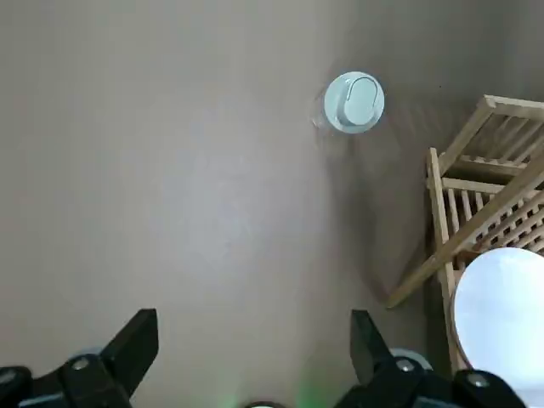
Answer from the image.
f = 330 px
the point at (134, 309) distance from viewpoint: 64.5 cm
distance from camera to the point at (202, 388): 68.1 cm
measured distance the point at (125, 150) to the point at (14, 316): 41.7 cm
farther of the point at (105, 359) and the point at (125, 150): the point at (125, 150)
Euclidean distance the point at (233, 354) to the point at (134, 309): 21.5 cm
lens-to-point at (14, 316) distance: 65.4 cm
